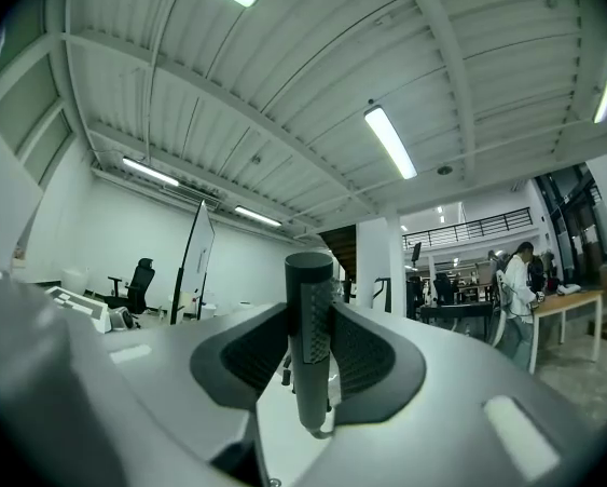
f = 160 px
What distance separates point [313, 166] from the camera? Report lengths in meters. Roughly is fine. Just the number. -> 2.08
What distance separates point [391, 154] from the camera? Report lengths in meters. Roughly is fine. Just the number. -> 1.52
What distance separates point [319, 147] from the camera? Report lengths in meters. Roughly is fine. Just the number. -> 1.95
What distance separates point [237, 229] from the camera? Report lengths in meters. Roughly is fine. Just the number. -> 4.54
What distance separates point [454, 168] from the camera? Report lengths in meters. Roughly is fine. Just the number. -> 1.81
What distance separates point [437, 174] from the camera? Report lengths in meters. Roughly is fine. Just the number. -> 2.03
